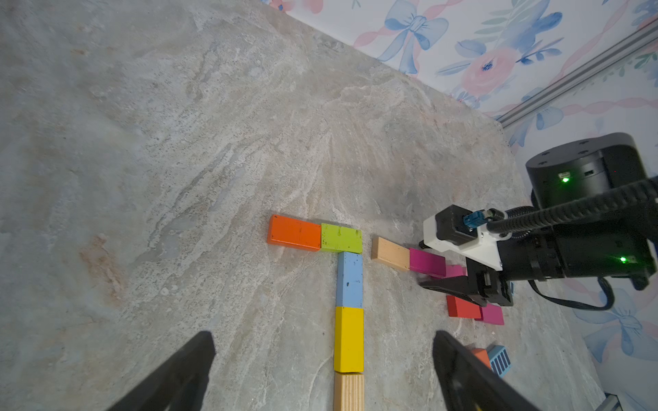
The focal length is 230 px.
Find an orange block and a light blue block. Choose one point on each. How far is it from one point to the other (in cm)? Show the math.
Orange block: at (293, 233), depth ≈ 25.9 cm
Light blue block: at (350, 261), depth ≈ 28.3 cm
Gap in the image plane ≈ 7.6 cm
Depth gap = 28.3 - 25.9 = 2.4 cm
Distance = √(gap in the image plane² + depth gap²) = √(7.6² + 2.4²) = 8.0 cm
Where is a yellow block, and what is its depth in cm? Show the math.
Pixel: (348, 344)
Edge pixels: (334, 339), (363, 339)
Size in the image = 363 - 334 = 29 px
Actual size ≈ 3.3 cm
Distance from the camera = focal length · actual size / size in the image = 230 · 3.3 / 29 = 26.2 cm
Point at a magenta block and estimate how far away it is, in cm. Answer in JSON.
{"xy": [426, 263], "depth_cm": 34.3}
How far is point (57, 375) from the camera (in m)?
0.160
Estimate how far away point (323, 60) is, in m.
0.404
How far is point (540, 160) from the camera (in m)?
0.222
